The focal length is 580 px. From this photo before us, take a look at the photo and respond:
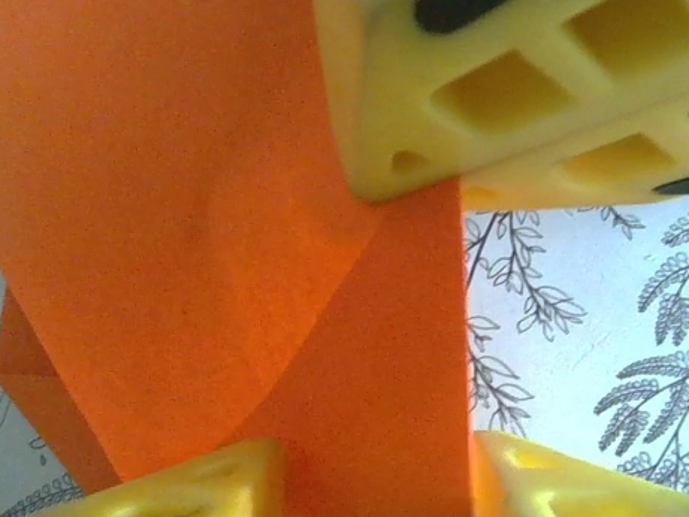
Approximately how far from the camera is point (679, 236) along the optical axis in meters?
0.13

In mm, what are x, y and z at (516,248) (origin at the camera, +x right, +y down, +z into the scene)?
(41, -2, 137)

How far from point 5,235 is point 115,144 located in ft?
0.10

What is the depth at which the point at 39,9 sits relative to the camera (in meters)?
0.11

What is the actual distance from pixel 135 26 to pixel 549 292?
101 millimetres

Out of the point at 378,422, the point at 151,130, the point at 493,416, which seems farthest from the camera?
the point at 493,416

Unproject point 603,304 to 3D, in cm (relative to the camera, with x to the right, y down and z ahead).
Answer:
(5.9, 1.0, 12.9)

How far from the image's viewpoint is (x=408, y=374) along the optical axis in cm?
7.6

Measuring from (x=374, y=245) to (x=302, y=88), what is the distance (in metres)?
0.03

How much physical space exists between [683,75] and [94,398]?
0.342 ft

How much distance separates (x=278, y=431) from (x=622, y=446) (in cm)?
7.3

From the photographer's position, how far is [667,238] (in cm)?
13.4

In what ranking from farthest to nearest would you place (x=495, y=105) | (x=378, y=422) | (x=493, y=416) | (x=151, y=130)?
(x=493, y=416) > (x=151, y=130) > (x=378, y=422) > (x=495, y=105)

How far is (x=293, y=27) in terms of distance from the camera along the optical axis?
0.302 feet

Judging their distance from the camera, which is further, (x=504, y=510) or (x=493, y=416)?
(x=493, y=416)

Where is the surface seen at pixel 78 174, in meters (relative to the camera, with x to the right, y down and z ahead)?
(-0.049, -0.016, 0.108)

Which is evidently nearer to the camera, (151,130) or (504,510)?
(504,510)

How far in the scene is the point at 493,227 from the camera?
139mm

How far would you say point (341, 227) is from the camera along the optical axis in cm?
8.3

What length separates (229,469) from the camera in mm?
81

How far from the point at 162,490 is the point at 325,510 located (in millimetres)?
25

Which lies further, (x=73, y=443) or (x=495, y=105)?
(x=73, y=443)

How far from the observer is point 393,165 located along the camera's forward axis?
6.2 cm
